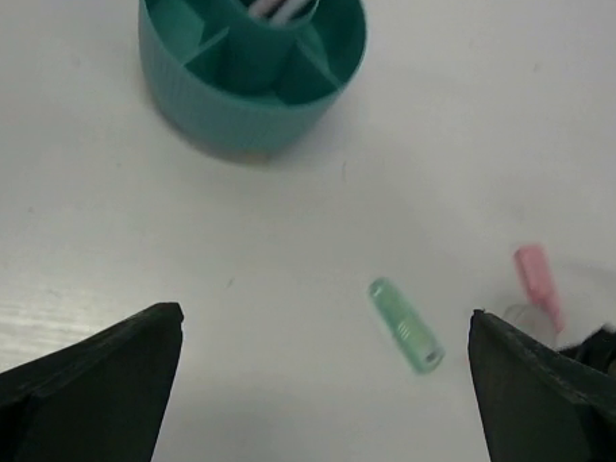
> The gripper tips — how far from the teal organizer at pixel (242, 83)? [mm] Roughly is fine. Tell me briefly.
Looks like 275 mm.
